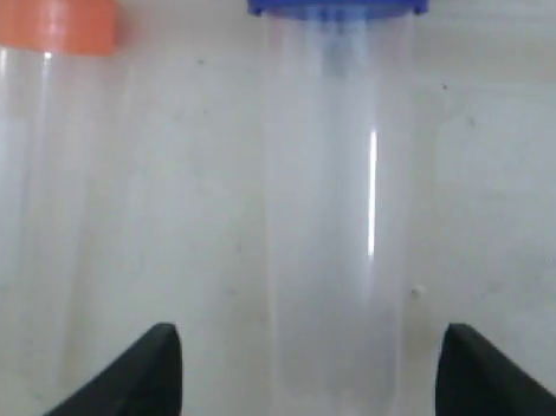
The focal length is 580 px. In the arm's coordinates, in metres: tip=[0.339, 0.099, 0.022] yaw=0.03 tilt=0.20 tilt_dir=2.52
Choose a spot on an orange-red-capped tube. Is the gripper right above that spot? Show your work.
Orange-red-capped tube: pixel (52, 17)
Where the gripper would land: (323, 330)
Error right in the picture ≈ -0.056 m
Error up in the picture ≈ 0.068 m
Picture right, in the arm's axes = (cos(yaw), sin(yaw)) = (cos(0.03), sin(0.03)) = (1.000, 0.030)
Picture up, in the arm's axes = (-sin(yaw), cos(yaw)) = (-0.030, 1.000)
Move = error right * picture right + error up * picture up = -0.056 * (1.000, 0.030) + 0.068 * (-0.030, 1.000) = (-0.058, 0.066) m
Goal = tip + move = (0.339, 0.099) + (-0.058, 0.066) = (0.281, 0.165) m
Length of the move = sqrt((-0.058)^2 + 0.066^2) = 0.088 m
Lined up (within 0.02 m)? 0.088 >= 0.02, so no
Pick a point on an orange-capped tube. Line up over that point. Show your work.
Orange-capped tube: pixel (13, 254)
Where the gripper would land: (323, 330)
Error right in the picture ≈ -0.078 m
Error up in the picture ≈ 0.012 m
Picture right, in the arm's axes = (cos(yaw), sin(yaw)) = (cos(0.03), sin(0.03)) = (1.000, 0.030)
Picture up, in the arm's axes = (-sin(yaw), cos(yaw)) = (-0.030, 1.000)
Move = error right * picture right + error up * picture up = -0.078 * (1.000, 0.030) + 0.012 * (-0.030, 1.000) = (-0.078, 0.010) m
Goal = tip + move = (0.339, 0.099) + (-0.078, 0.010) = (0.261, 0.109) m
Length of the move = sqrt((-0.078)^2 + 0.010^2) = 0.079 m
Lined up before the move (within 0.02 m)? 0.079 >= 0.02, so no
